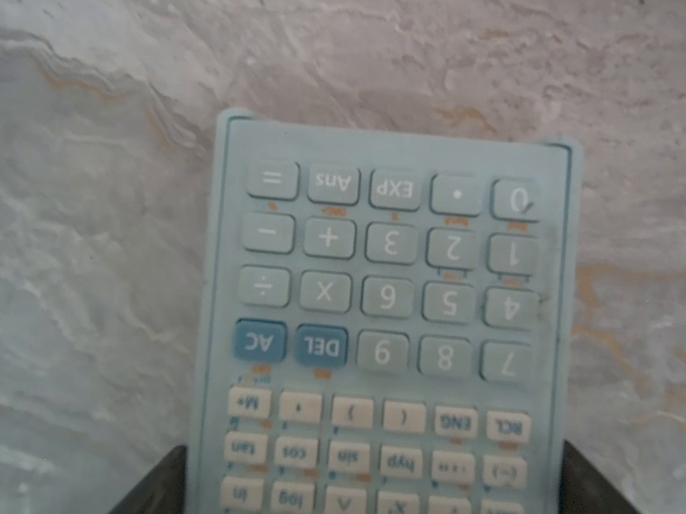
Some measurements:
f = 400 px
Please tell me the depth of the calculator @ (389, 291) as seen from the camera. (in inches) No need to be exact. Approximately 3 in.
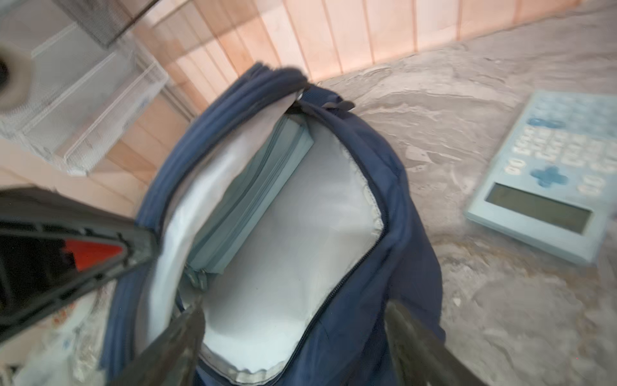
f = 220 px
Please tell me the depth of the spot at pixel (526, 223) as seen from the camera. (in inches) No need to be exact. Approximately 7 in.
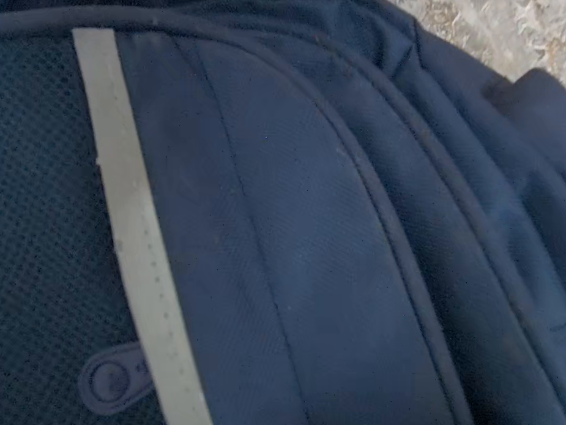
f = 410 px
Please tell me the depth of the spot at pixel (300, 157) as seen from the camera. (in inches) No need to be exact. Approximately 4 in.
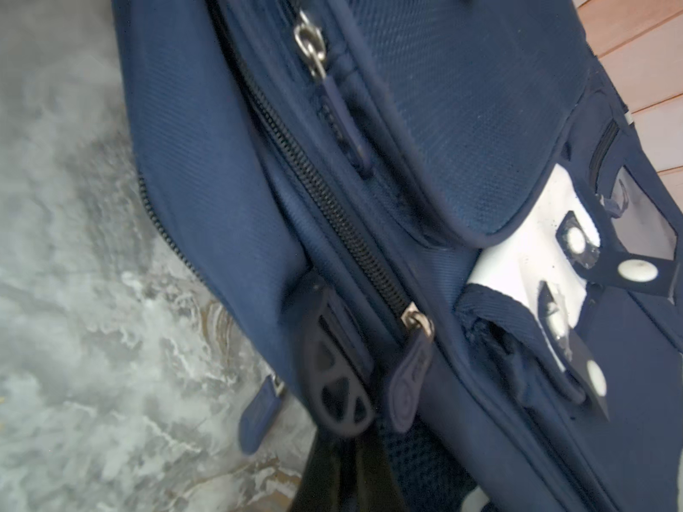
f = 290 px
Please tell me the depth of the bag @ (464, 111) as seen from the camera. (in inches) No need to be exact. Approximately 4 in.
